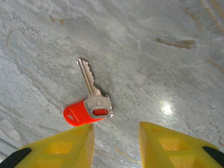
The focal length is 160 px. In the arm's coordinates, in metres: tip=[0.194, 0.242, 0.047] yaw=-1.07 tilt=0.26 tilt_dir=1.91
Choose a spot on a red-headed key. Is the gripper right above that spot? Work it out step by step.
Red-headed key: at (93, 104)
Spot straight below the gripper: (127, 98)
Offset right in the image ≈ -0.027 m
Offset up in the image ≈ -0.007 m
Image right, in the arm's axes = (cos(yaw), sin(yaw)) = (cos(-1.07), sin(-1.07)) = (0.480, -0.877)
Image up, in the arm's axes = (-sin(yaw), cos(yaw)) = (0.877, 0.480)
Move = offset right · image right + offset up · image up = -0.027 · (0.480, -0.877) + (-0.007) · (0.877, 0.480) = (-0.019, 0.020) m
Target = tip + move = (0.194, 0.242) + (-0.019, 0.020) = (0.175, 0.262) m
Distance to move = √((-0.019)² + 0.020²) = 0.028 m
Lined up (within 0.02 m)? 0.028 ≥ 0.02, so no
